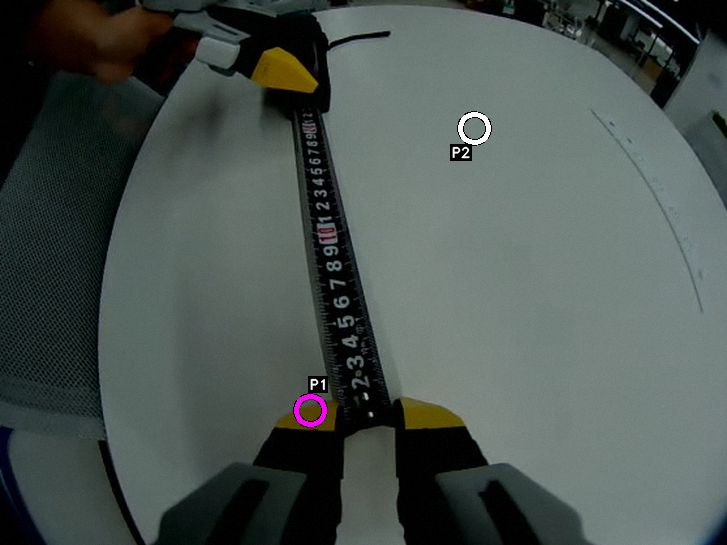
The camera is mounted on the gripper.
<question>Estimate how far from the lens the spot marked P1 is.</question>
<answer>9.7 centimeters</answer>
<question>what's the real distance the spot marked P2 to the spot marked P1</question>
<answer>23.1 centimeters</answer>
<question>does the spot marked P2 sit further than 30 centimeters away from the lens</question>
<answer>no</answer>
